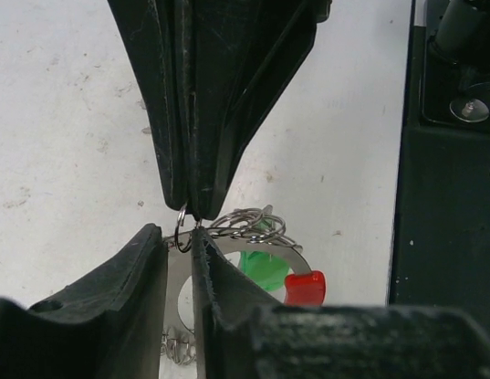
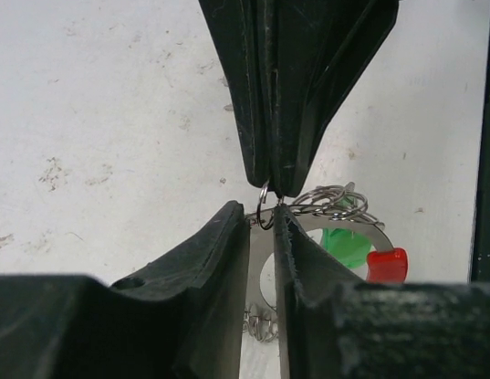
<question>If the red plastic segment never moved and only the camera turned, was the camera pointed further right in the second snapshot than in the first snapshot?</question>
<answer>No</answer>
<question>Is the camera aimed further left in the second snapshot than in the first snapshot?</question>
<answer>Yes</answer>
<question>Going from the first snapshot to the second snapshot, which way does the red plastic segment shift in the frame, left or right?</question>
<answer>Right</answer>
